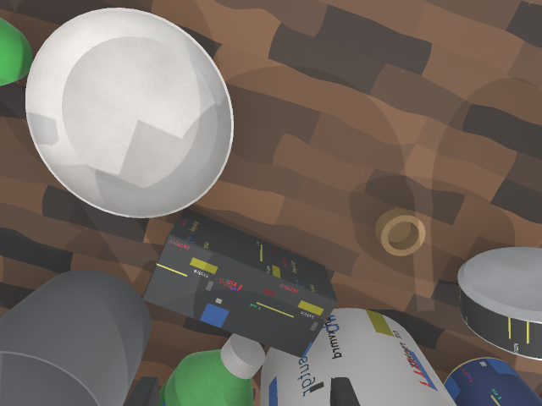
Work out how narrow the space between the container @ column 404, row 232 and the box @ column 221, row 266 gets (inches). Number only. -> 2
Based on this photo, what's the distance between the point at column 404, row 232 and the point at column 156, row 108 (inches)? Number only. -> 8
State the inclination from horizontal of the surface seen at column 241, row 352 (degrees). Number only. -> 90
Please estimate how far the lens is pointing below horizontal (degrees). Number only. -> 72
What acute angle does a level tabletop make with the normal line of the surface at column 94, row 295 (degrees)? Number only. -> 2
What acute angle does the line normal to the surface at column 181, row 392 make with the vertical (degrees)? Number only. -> 62
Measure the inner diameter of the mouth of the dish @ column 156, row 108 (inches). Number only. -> 5
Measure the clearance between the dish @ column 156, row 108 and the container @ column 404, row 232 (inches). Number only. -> 5
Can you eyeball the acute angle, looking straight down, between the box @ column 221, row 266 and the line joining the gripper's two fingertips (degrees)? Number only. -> 25
